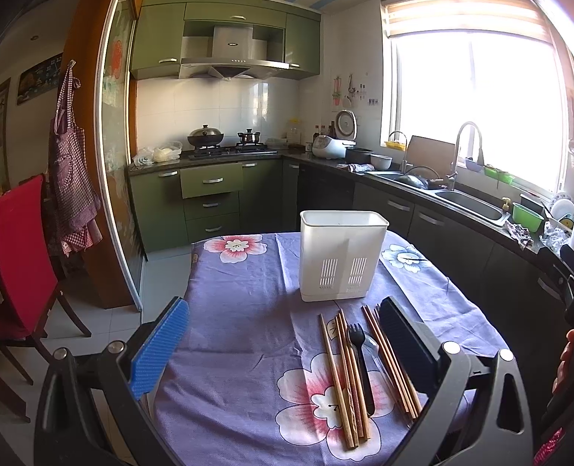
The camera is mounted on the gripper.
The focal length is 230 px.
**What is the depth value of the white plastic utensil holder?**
36.7 centimetres

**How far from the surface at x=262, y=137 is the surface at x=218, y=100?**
63.5 centimetres

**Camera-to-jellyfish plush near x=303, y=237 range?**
Jellyfish plush not visible

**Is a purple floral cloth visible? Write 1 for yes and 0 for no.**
1

